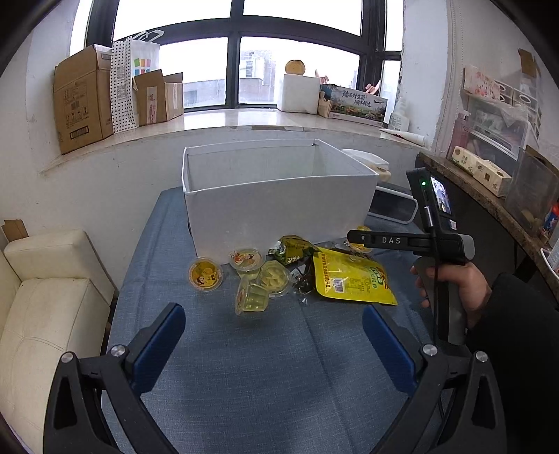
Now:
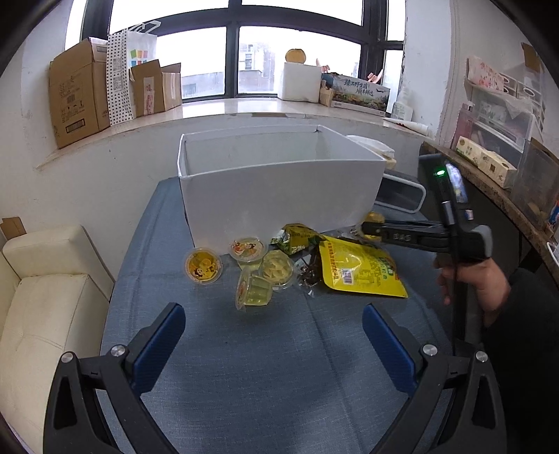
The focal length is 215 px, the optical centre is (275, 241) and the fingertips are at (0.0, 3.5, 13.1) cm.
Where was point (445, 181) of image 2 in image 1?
[428, 191]
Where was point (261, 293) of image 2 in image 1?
[259, 300]
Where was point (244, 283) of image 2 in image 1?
[243, 291]
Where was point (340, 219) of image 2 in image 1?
[334, 230]
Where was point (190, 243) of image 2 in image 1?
[193, 252]
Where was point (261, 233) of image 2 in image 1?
[259, 244]
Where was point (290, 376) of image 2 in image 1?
[284, 376]
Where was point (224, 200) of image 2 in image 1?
[225, 214]
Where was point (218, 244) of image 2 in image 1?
[219, 254]
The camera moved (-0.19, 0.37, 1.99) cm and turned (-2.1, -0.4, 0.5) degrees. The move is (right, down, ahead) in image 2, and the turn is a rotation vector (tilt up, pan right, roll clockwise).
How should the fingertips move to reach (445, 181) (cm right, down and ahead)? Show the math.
Same point in image 1: (428, 191)
Lens distortion: too large to triangulate
Depth ≈ 15.6 cm
Right of the camera ≈ 16.7 cm
Down from the camera ≈ -5.9 cm
From the fingertips = (right, down, depth) − fingertips = (16.7, -5.9, 15.6) − (0.0, 3.5, 13.1) = (16.7, -9.4, 2.5) cm
Between the fingers? no
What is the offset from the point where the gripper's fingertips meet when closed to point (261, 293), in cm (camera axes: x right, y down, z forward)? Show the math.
Same point in image 1: (259, 300)
Lens distortion: small
Without the rotation = (259, 300) rotated by (2.1, 0.4, -0.5) degrees = (261, 292)
Parallax in y = 292 − 293 = -1 px, too small to triangulate
Depth ≈ 21.7 cm
Right of the camera ≈ -1.4 cm
Down from the camera ≈ 5.4 cm
From the fingertips = (right, down, depth) − fingertips = (-1.4, 5.4, 21.7) − (0.0, 3.5, 13.1) = (-1.4, 1.9, 8.6) cm
Between the fingers? no
